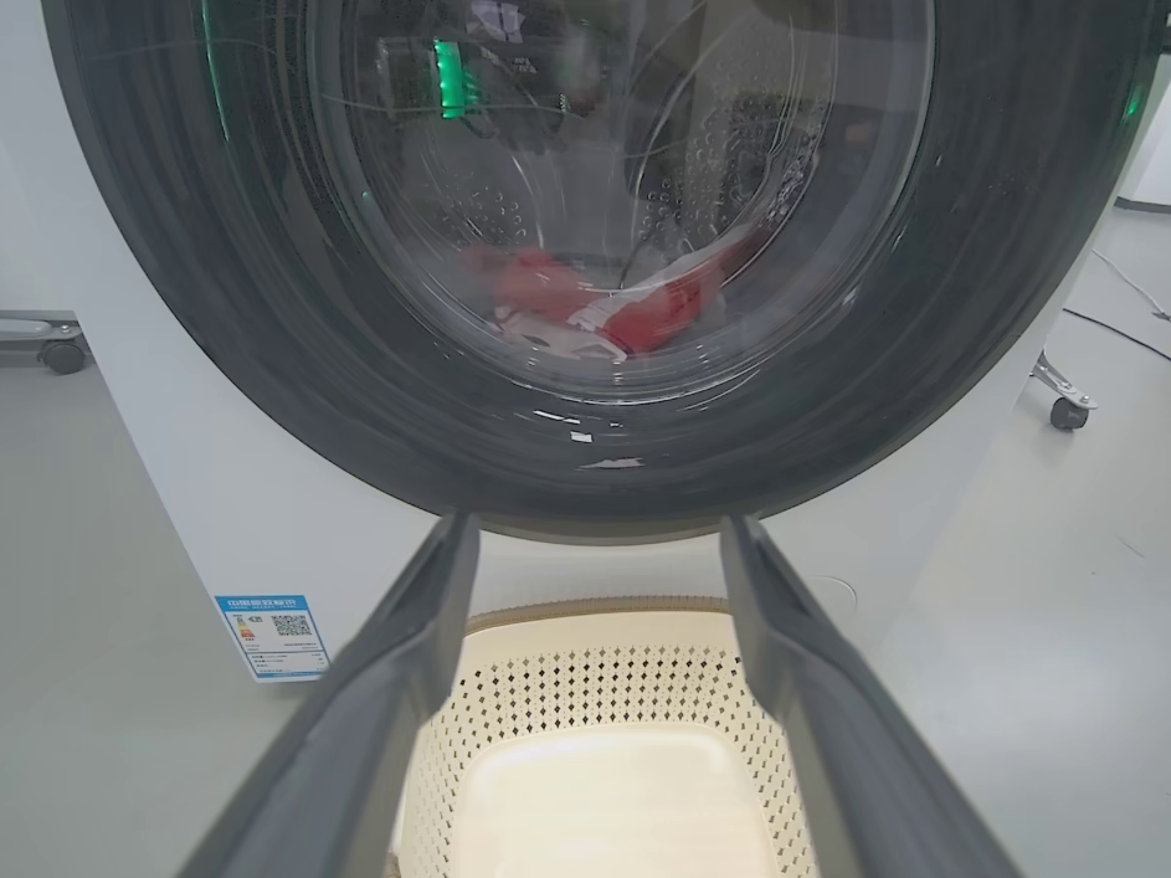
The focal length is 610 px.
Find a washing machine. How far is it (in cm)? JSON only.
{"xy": [225, 493], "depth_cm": 35.7}
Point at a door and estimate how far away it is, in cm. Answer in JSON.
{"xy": [189, 308], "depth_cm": 25.6}
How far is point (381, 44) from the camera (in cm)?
26.8
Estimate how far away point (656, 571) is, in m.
0.434
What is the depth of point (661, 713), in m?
0.471
